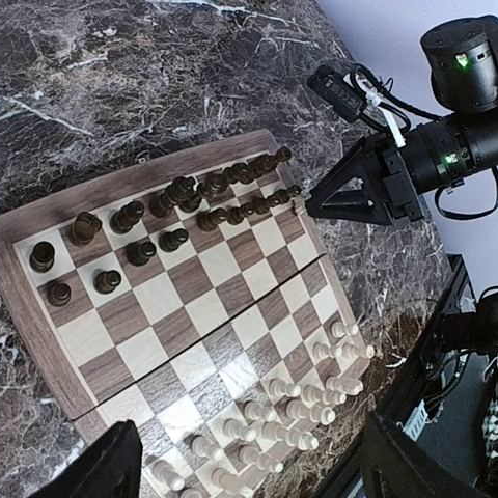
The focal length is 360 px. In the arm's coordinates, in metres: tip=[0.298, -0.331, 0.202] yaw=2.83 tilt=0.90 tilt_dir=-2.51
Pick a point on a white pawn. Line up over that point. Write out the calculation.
White pawn: pixel (202, 446)
Spot straight below the gripper: (108, 382)
Offset right in the image ≈ 0.070 m
Offset up in the image ≈ -0.051 m
Image right, in the arm's axes = (cos(yaw), sin(yaw)) = (cos(2.83), sin(2.83)) = (-0.952, 0.307)
Image up, in the arm's axes = (-sin(yaw), cos(yaw)) = (-0.307, -0.952)
Move = offset right · image right + offset up · image up = 0.070 · (-0.952, 0.307) + (-0.051) · (-0.307, -0.952) = (-0.051, 0.070) m
Goal = tip + move = (0.298, -0.331) + (-0.051, 0.070) = (0.247, -0.261) m
Distance to move = √((-0.051)² + 0.070²) = 0.087 m
Lined up before the move (within 0.02 m)? 0.087 ≥ 0.02, so no
